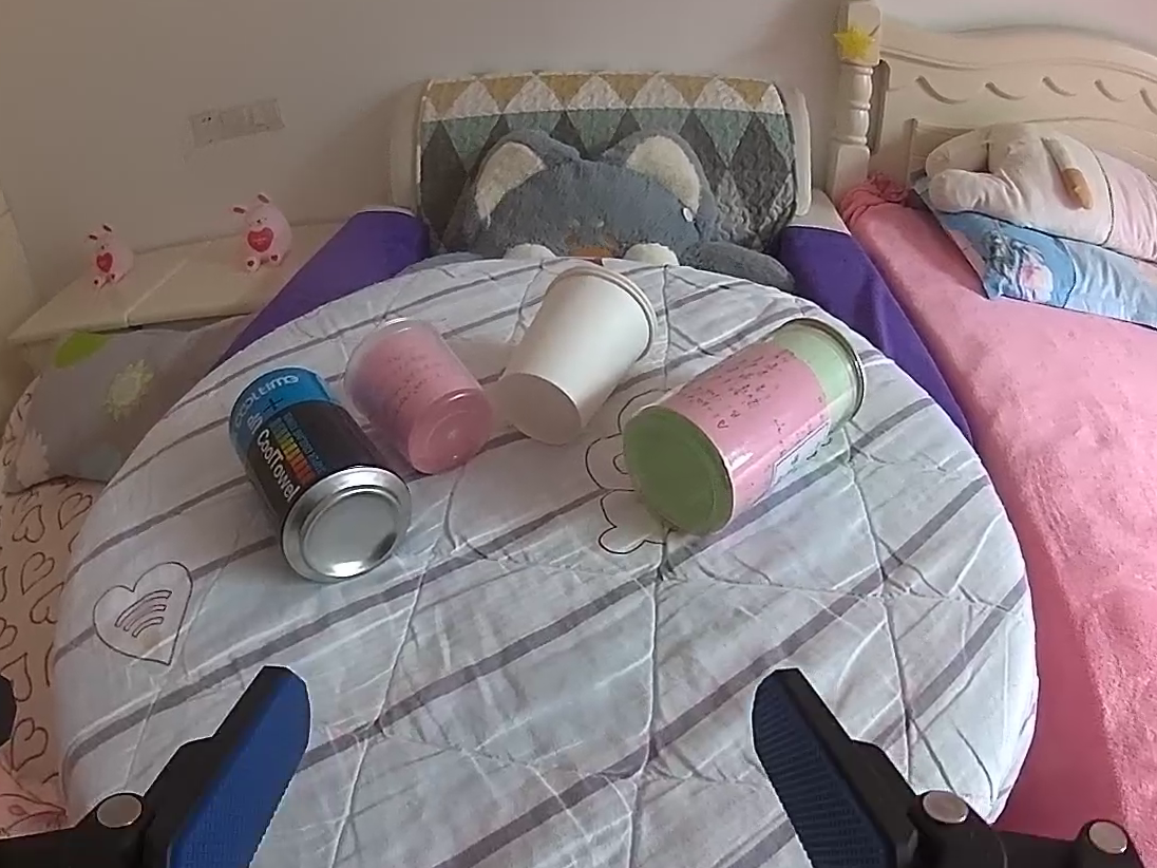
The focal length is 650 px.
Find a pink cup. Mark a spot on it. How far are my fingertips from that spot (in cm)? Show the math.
Where the fingertips would meet: pixel (533, 686), depth: about 12.9 cm
Pink cup: pixel (410, 385), depth: about 33.1 cm
Forward = object depth - fingertip depth = 33.1 - 12.9 = 20.2 cm
Right of the fingertips: about -6.2 cm
Down from the fingertips: about -9.9 cm
Straight-line distance = sqrt(forward^2 + right^2 + down^2) = sqrt(20.2^2 + (-6.2)^2 + (-9.9)^2) = 23.3 cm
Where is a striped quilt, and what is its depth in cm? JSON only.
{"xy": [532, 856], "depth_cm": 20.6}
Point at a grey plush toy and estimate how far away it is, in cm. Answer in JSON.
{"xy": [644, 204], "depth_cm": 91.9}
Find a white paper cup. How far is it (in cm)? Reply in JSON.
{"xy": [596, 323], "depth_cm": 35.8}
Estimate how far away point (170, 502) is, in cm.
35.4
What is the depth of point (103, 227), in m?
1.30
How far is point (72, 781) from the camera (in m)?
0.24
